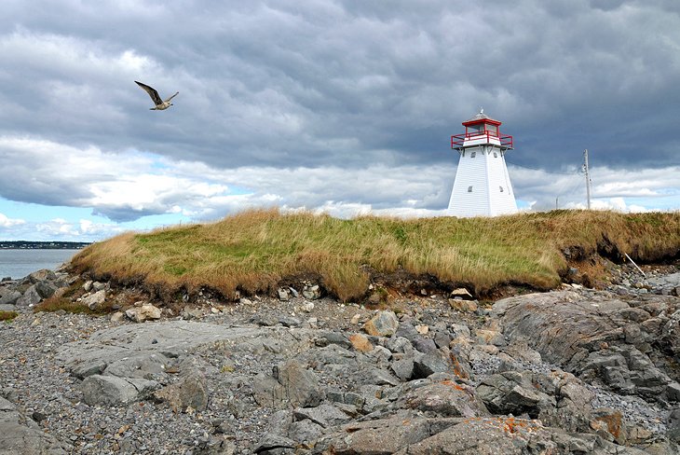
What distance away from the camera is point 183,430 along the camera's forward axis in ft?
31.7

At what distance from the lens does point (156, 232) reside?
26.9 metres

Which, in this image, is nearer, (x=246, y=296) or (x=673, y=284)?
(x=246, y=296)

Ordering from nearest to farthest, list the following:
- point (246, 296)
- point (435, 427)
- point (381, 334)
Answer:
point (435, 427), point (381, 334), point (246, 296)

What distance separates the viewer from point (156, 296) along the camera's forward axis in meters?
19.6

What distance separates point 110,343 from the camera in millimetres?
14000

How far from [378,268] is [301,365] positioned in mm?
10507

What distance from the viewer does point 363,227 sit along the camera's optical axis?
2738 cm

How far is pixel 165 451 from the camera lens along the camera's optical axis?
915 cm

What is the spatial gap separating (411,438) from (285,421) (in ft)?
9.64

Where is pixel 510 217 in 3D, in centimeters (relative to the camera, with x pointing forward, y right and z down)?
(3216, 1043, -60)

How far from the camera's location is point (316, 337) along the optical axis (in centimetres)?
1505

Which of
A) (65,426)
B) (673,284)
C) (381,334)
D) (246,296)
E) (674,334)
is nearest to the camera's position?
(65,426)

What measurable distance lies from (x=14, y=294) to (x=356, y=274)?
14649 millimetres

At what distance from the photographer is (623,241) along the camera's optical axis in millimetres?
28953

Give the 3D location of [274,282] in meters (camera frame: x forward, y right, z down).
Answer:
(20.42, -2.56, 2.16)

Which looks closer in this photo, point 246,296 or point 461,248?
point 246,296

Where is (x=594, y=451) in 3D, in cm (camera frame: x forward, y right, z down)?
(825, 401, 353)

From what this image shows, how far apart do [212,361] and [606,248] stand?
23595mm

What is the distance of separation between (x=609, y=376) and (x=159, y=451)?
33.8ft

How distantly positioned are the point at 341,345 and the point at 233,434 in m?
5.64

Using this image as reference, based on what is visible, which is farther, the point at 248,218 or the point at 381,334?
the point at 248,218

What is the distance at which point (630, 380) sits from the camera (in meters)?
12.5
